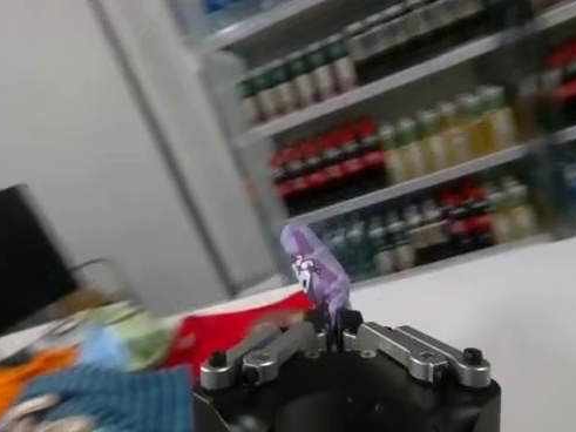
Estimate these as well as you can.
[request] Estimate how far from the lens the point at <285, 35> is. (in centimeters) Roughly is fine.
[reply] Approx. 157 centimeters.
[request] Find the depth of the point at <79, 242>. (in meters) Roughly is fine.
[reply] Approx. 2.53 meters.
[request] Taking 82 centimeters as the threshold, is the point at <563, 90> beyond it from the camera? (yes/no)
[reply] Yes.
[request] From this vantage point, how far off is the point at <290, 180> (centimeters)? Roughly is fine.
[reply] Approx. 148 centimeters.
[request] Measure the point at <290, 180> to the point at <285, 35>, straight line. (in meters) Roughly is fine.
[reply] Approx. 0.60 meters.
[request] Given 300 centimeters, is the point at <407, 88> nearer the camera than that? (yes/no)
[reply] Yes.
